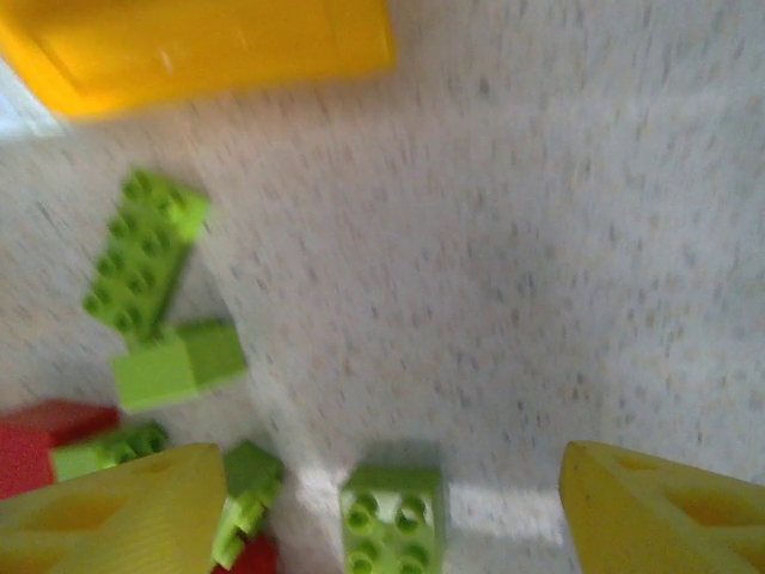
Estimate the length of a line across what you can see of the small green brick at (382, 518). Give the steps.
True size ≈ 3.4 cm
Edge pixels: (342, 518), (444, 518)
Apparent size = 444 - 342 = 102 px
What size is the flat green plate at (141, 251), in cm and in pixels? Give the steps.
True size ≈ 6.2 cm
Edge pixels: (117, 331), (172, 179)
Apparent size = sqrt((172 - 117)^2 + (331 - 179)^2) = 162 px
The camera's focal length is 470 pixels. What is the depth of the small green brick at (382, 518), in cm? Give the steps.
Distance = focal length * true size / apparent size = 470 * 3.4 / 102 = 15.7 cm
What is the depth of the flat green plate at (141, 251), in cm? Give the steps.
Distance = focal length * true size / apparent size = 470 * 6.2 / 162 = 18.0 cm
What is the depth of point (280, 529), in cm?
18.1
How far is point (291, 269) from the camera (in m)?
0.174
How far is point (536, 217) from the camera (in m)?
0.151
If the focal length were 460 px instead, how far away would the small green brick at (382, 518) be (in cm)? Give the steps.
Distance = focal length * true size / apparent size = 460 * 3.4 / 102 = 15.3 cm
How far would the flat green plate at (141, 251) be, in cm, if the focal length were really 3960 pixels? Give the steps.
Distance = focal length * true size / apparent size = 3960 * 6.2 / 162 = 151.6 cm
